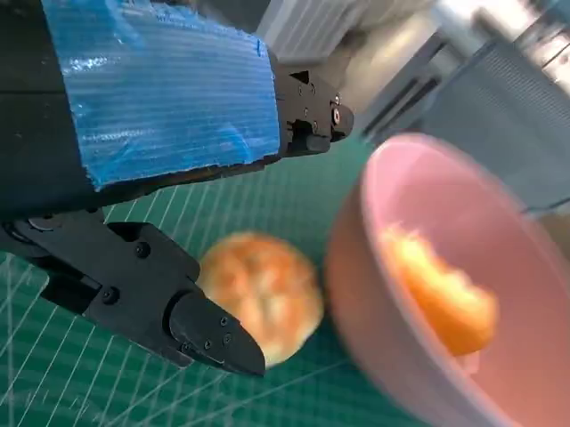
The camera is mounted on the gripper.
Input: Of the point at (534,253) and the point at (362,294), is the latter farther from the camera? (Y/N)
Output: N
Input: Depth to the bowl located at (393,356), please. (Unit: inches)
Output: 6.3 inches
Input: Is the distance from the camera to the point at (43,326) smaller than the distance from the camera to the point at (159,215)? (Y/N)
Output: Y
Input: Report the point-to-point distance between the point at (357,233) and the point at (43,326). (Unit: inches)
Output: 6.0 inches
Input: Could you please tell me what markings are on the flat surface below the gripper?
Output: A grid of pale lines
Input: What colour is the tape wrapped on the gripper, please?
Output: Blue
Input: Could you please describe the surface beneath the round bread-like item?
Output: It is resting on a green mat.
